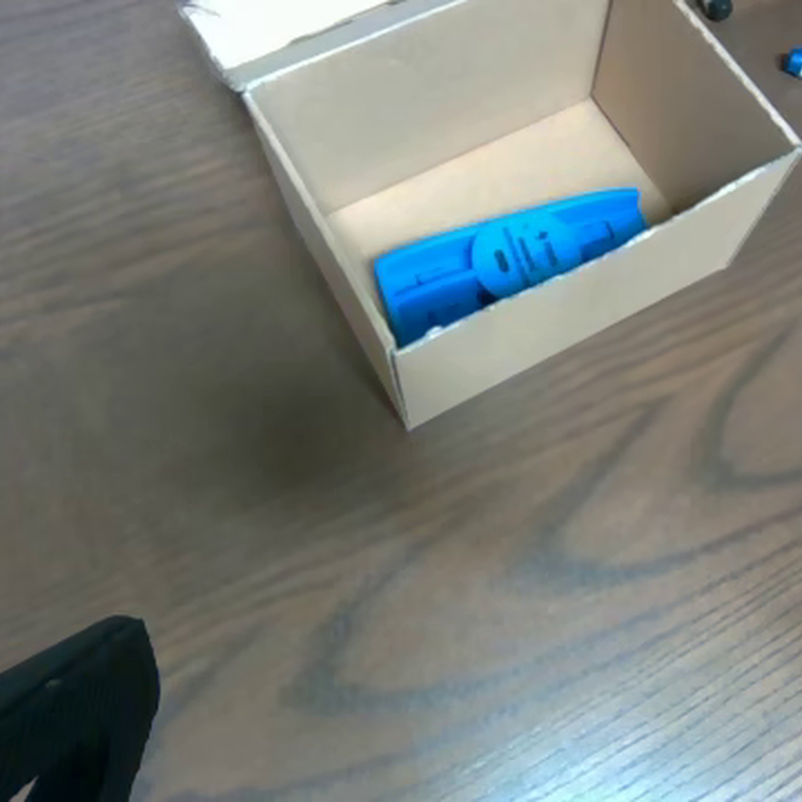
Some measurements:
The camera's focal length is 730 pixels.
Query: Estimate depth: the lid.
A: 4.3 centimetres
B: 19.3 centimetres
C: 40.9 centimetres
D: 9.1 centimetres
Result: C
Query: Right or left: which way to slide the gripper toward the box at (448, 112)?
A: right
B: left
Result: B
Query: How much should the claw move across and up or down to aim at the lid?
A: 12.6 centimetres left, then 8.0 centimetres down
B: 12.6 centimetres right, then 8.0 centimetres down
C: 12.6 centimetres left, then 8.0 centimetres up
D: 12.6 centimetres right, then 8.0 centimetres up
Result: C
